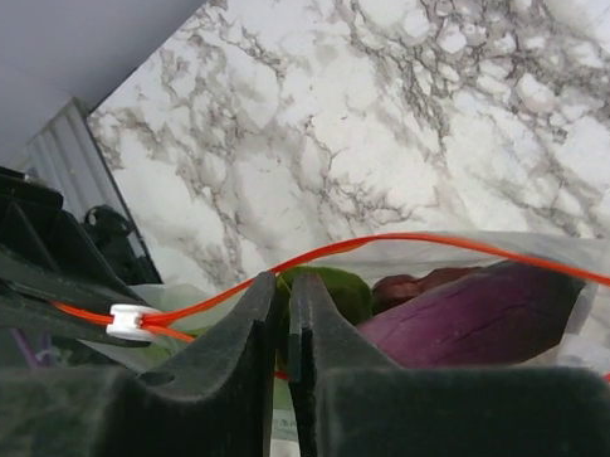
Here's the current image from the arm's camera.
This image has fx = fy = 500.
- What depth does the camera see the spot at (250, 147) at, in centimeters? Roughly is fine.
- 50 cm
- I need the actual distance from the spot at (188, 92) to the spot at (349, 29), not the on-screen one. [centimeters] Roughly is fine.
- 20 cm
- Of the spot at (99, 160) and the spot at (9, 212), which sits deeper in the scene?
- The spot at (99, 160)
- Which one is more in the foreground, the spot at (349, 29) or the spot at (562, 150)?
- The spot at (562, 150)
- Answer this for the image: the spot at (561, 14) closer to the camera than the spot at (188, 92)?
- Yep
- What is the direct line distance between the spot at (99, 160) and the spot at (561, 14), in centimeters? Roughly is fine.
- 51 cm
